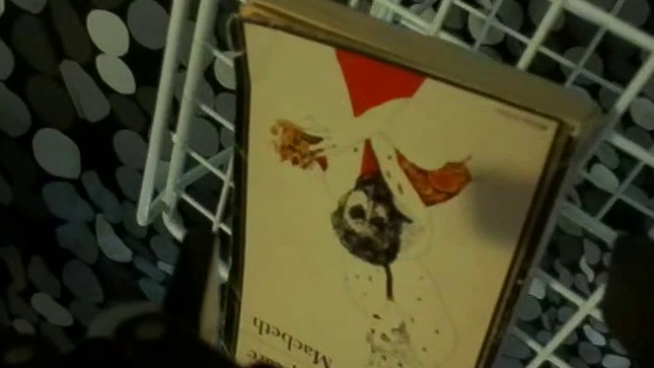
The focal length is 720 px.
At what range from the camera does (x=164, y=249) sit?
0.944 m

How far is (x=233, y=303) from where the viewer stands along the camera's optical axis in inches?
11.78

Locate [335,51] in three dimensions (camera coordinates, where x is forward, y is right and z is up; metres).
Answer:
(0.209, 0.002, 0.038)

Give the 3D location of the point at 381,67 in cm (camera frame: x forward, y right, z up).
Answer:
(20.4, 1.5, 3.3)

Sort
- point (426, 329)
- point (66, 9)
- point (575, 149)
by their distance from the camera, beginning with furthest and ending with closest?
point (66, 9)
point (426, 329)
point (575, 149)

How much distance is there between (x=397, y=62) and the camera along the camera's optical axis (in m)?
0.200

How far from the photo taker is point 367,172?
0.227 m

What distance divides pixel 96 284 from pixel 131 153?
307 mm

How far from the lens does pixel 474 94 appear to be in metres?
0.192

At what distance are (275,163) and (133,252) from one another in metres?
0.786

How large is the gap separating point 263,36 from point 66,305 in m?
1.066

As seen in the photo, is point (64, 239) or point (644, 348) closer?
point (644, 348)

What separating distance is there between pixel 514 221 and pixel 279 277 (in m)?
0.104

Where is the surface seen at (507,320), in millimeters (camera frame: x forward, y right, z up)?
(226, 55, -42)

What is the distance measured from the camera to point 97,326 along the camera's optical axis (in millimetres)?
1125

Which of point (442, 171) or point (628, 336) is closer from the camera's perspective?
point (628, 336)

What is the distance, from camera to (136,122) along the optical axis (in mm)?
841

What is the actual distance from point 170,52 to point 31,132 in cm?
79.2

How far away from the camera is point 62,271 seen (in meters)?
1.117

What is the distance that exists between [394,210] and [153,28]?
585 millimetres

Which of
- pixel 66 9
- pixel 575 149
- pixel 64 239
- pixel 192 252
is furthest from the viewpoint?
pixel 64 239

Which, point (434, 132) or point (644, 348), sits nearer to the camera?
point (644, 348)

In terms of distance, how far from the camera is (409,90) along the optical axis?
203mm
